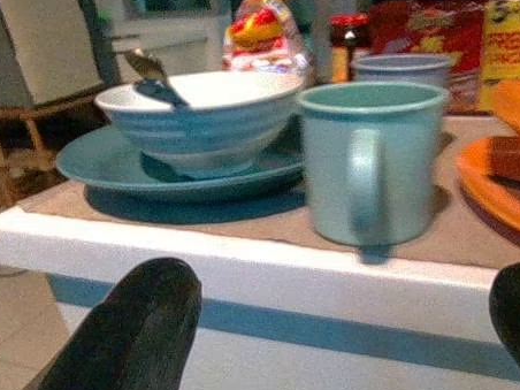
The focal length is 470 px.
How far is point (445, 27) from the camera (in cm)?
48.1
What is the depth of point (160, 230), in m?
0.29
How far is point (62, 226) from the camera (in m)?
0.31
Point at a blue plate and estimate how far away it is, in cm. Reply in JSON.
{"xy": [119, 165], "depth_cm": 37.2}
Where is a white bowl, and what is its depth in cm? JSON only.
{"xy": [205, 111], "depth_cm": 29.3}
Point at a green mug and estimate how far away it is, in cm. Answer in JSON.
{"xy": [373, 158], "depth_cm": 21.2}
